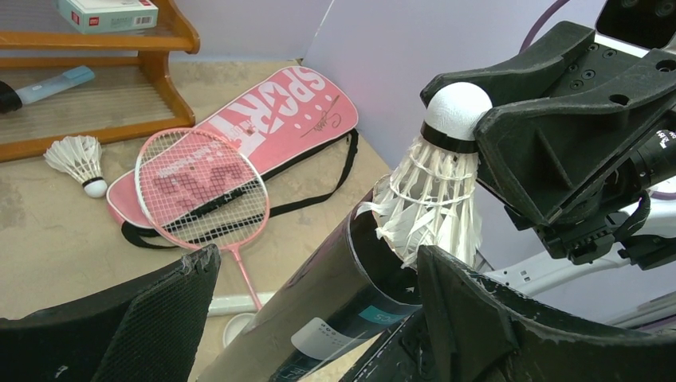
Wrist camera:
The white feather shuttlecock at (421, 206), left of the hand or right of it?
Right.
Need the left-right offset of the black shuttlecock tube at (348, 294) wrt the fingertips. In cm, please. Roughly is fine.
Right by 1 centimeter.
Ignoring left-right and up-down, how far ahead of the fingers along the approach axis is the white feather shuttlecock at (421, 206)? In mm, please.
14 millimeters.
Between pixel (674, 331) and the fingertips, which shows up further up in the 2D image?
The fingertips are further up in the 2D image.
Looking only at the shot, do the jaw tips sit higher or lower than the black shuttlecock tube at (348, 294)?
In the shot, the jaw tips appear higher than the black shuttlecock tube at (348, 294).
